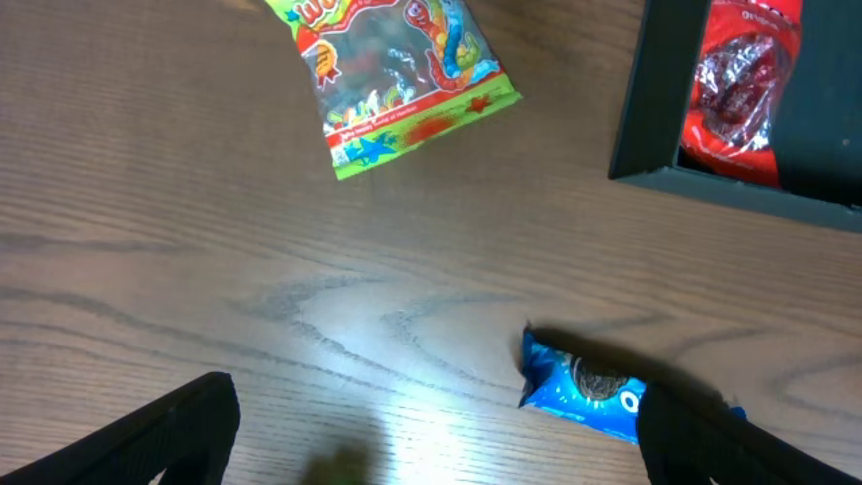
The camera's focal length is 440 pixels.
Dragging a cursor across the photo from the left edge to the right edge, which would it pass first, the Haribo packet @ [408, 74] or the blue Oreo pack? the Haribo packet
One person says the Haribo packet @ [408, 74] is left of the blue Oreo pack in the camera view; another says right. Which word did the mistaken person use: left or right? right
